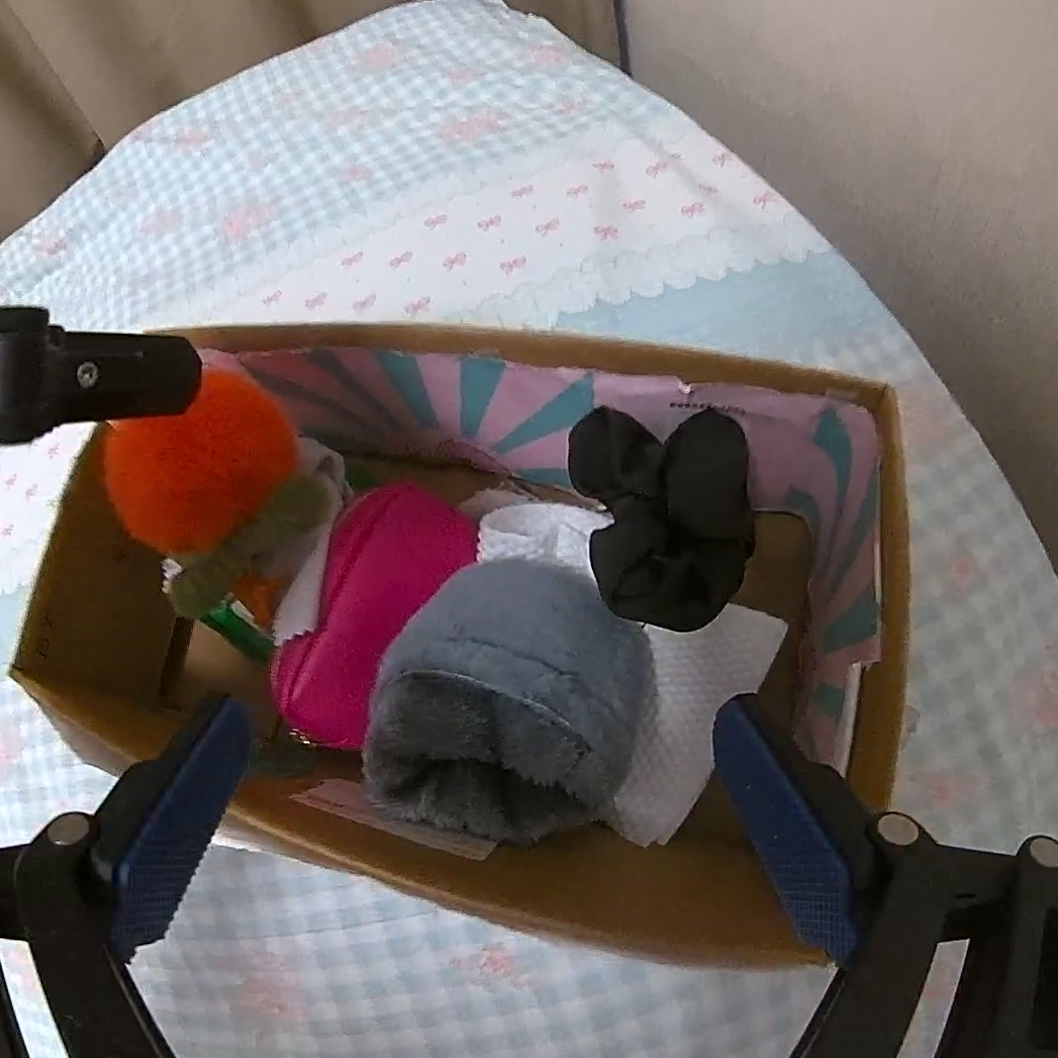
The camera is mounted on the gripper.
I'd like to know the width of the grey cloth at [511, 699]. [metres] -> approx. 0.078 metres
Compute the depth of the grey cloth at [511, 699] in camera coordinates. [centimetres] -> approx. 15.8 centimetres
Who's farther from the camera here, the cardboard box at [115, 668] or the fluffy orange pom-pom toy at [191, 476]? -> the cardboard box
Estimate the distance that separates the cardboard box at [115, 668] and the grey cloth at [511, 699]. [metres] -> approx. 0.199 metres
